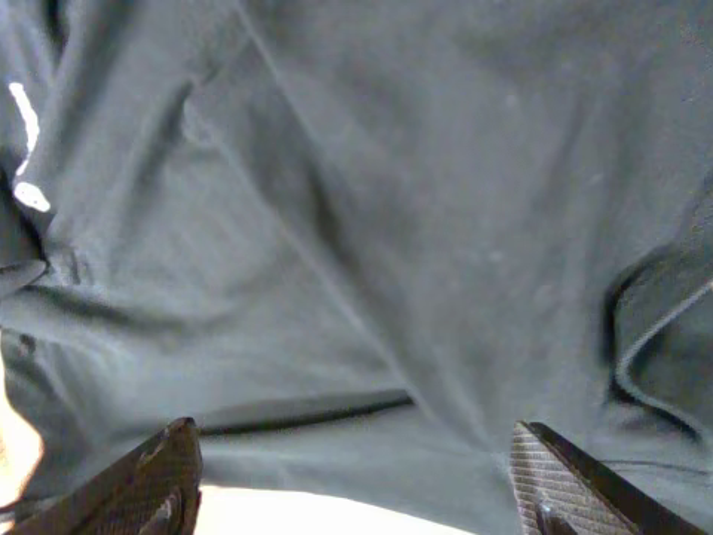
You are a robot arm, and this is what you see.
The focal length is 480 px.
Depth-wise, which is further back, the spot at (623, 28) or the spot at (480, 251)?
The spot at (480, 251)
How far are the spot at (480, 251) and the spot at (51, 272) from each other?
33.5cm
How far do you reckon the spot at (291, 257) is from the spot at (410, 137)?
9.0cm
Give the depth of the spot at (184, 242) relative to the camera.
28.7cm
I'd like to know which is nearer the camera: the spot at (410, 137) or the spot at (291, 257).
The spot at (410, 137)
